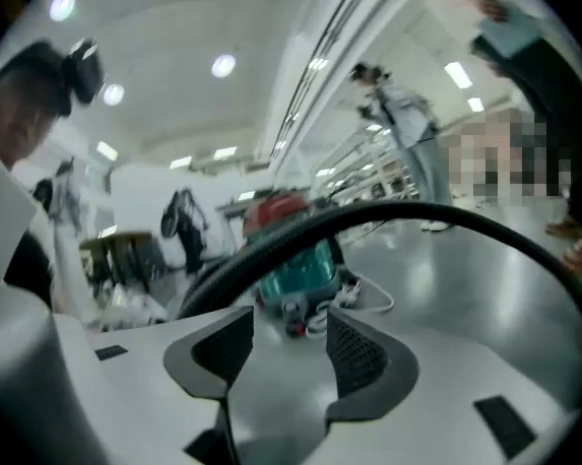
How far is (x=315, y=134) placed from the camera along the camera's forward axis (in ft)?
10.684

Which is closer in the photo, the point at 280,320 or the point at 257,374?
the point at 257,374

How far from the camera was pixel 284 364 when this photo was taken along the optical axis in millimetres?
295

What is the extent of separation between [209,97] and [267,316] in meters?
6.755

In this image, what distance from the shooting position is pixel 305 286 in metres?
0.474

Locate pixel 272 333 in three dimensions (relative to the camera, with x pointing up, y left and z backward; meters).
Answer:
(-0.319, 0.056, -0.429)

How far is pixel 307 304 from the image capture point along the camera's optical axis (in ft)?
1.413

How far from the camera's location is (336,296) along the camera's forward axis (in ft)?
1.551

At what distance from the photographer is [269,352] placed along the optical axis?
1.138 feet

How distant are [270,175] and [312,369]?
20.354 ft

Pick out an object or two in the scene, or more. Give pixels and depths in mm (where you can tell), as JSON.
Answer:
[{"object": "hose", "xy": [415, 214]}, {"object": "vacuum cleaner", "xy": [298, 266], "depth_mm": 474}]

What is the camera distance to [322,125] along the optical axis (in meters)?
2.957

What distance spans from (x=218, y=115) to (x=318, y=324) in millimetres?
7360

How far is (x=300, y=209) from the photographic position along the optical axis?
500mm

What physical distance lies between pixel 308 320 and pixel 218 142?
847.0 cm

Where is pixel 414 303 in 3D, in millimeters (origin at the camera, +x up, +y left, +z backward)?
(-213, -376, -369)

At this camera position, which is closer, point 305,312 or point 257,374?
point 257,374

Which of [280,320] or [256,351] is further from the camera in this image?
[280,320]
